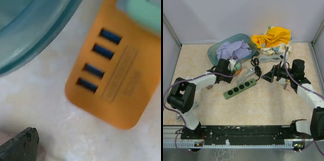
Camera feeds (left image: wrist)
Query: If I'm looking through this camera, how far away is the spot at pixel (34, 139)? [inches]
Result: Around 5.7 inches.
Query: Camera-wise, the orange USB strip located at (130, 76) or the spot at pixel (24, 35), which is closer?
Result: The spot at pixel (24, 35).
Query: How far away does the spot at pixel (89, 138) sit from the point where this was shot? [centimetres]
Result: Around 19.4 centimetres.
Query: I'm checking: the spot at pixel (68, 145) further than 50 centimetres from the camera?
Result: No.
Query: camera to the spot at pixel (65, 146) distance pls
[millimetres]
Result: Around 201 millimetres.
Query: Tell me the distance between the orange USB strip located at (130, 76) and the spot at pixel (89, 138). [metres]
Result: Around 0.068 metres.
